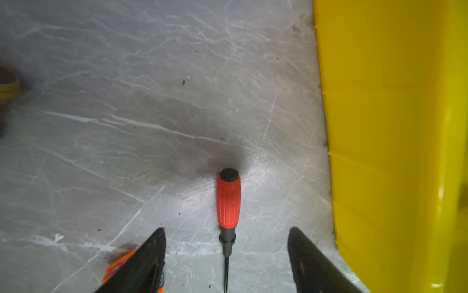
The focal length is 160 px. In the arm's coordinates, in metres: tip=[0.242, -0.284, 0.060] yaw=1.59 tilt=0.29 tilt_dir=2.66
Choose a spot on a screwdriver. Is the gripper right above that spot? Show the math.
Screwdriver: pixel (228, 200)
Where the gripper would land: (222, 207)
Gap right in the picture ≈ 0.004 m
Gap up in the picture ≈ 0.006 m
Picture right, in the arm's axes = (cos(yaw), sin(yaw)) = (cos(1.59), sin(1.59)) = (-0.019, 1.000)
Picture up, in the arm's axes = (-sin(yaw), cos(yaw)) = (-1.000, -0.019)
Move = gap right × picture right + gap up × picture up = 0.004 × (-0.019, 1.000) + 0.006 × (-1.000, -0.019) = (-0.006, 0.004) m
Target = tip + move = (0.242, -0.284) + (-0.006, 0.004) = (0.236, -0.280) m
Distance to move = √((-0.006)² + 0.004²) = 0.007 m
Lined up (within 0.02 m)? 0.007 < 0.02, so yes
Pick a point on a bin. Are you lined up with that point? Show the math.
Bin: pixel (379, 127)
Where the gripper would land: (222, 207)
Gap right in the picture ≈ 0.089 m
Gap up in the picture ≈ 0.058 m
Picture right, in the arm's axes = (cos(yaw), sin(yaw)) = (cos(1.59), sin(1.59)) = (-0.019, 1.000)
Picture up, in the arm's axes = (-sin(yaw), cos(yaw)) = (-1.000, -0.019)
Move = gap right × picture right + gap up × picture up = 0.089 × (-0.019, 1.000) + 0.058 × (-1.000, -0.019) = (-0.060, 0.088) m
Target = tip + move = (0.242, -0.284) + (-0.060, 0.088) = (0.182, -0.196) m
Distance to move = √((-0.060)² + 0.088²) = 0.107 m
Lined up (within 0.02 m)? 0.107 ≥ 0.02, so no
